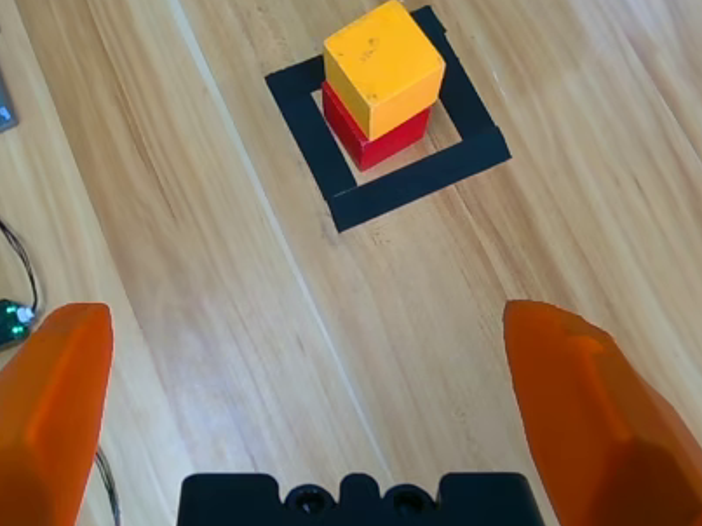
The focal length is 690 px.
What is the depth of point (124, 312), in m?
0.37
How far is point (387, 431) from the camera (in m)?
0.35
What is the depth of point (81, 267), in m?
0.38
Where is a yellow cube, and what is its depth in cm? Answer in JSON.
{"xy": [384, 68], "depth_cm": 30.2}
